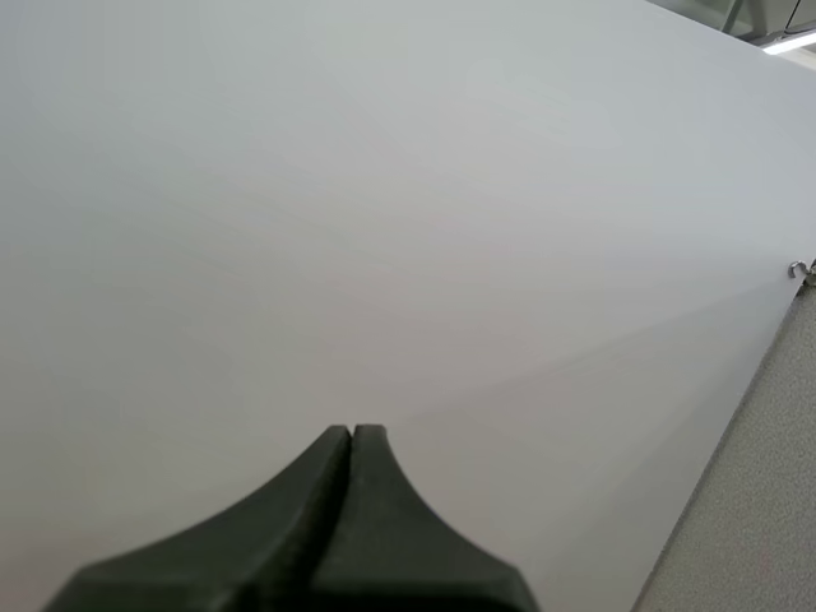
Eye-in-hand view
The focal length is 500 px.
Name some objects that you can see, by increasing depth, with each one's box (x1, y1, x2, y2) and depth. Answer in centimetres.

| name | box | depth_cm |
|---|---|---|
| white board | [0, 0, 816, 612] | 43.4 |
| gray partition panel | [635, 289, 816, 612] | 46.7 |

